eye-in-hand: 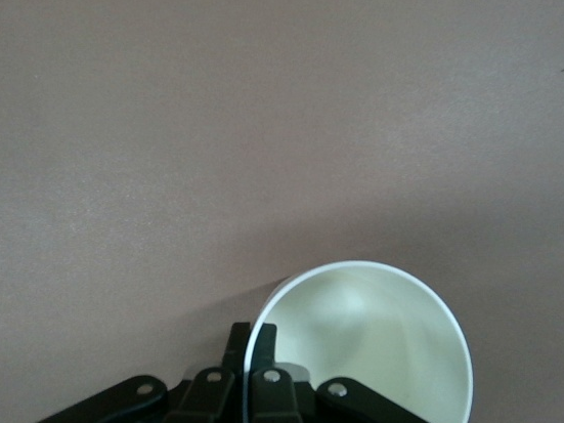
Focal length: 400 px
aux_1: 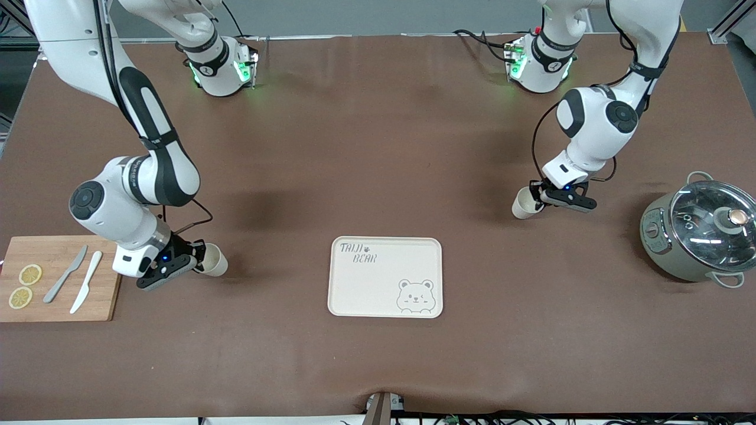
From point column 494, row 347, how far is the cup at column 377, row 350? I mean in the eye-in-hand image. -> ~7.2 centimetres
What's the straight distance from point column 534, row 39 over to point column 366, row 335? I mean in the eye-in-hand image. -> ~19.3 centimetres
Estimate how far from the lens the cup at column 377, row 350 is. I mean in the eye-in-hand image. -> ~19.4 centimetres
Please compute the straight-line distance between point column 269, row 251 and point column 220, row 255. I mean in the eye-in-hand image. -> ~2.6 centimetres
